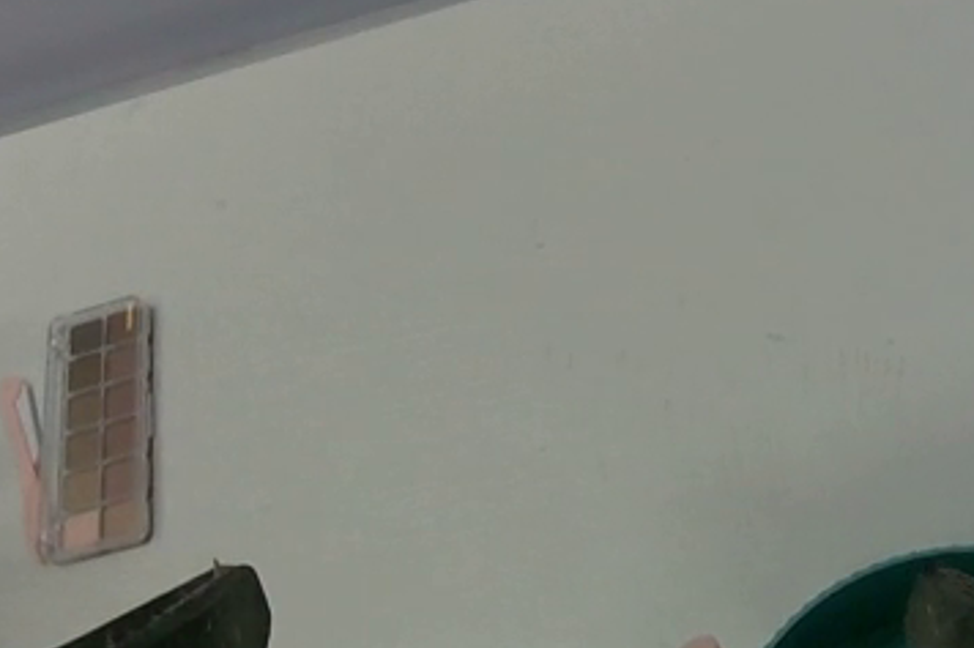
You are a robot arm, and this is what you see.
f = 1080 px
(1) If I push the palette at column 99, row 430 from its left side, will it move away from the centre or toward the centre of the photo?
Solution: toward the centre
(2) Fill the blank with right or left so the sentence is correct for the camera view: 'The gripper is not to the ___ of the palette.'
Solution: left
